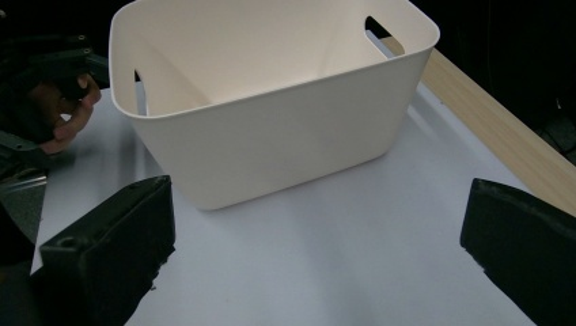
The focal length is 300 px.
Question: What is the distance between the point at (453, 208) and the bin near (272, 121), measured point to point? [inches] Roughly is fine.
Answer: 8 in

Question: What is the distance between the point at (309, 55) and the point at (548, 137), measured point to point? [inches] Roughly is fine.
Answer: 52 in

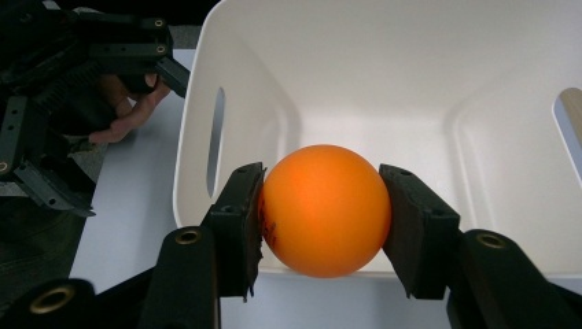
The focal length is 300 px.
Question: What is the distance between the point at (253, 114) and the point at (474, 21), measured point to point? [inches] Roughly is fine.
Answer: 8 in

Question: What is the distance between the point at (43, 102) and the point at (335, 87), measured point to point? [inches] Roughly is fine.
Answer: 9 in

